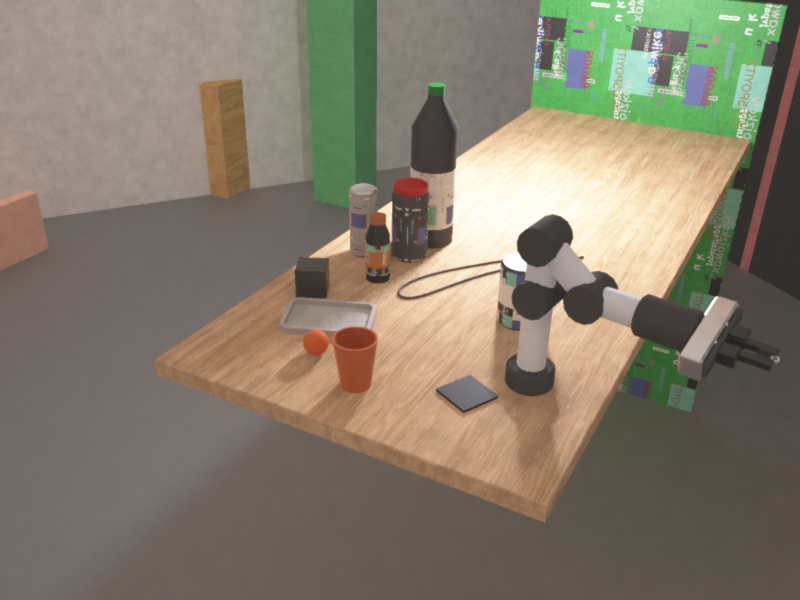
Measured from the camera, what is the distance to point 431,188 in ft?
5.045

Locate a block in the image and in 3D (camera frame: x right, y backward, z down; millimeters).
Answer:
(312, 277), at (-151, -1397, -39)

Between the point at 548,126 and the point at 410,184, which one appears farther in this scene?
the point at 548,126

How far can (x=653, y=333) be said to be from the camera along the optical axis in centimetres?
102.3

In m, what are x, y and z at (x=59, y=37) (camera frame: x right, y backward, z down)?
(-1.525, -3.633, -1.175)

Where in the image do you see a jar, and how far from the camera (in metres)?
(410,220), 1.495 metres

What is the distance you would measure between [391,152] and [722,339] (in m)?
3.745

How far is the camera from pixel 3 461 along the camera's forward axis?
94.96 inches

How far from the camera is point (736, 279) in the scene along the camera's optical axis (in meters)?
3.515

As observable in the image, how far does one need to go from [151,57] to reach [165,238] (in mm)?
864

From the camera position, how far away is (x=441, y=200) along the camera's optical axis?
1552 mm

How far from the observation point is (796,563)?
2.116 meters

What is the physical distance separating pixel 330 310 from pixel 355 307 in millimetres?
43

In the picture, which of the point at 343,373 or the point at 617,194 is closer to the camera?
the point at 343,373

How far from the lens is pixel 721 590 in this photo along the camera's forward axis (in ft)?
6.676

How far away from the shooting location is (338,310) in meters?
1.375

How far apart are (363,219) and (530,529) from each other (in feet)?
3.675

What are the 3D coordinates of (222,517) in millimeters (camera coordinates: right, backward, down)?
(-487, -2227, 597)

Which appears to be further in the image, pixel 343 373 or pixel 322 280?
pixel 322 280
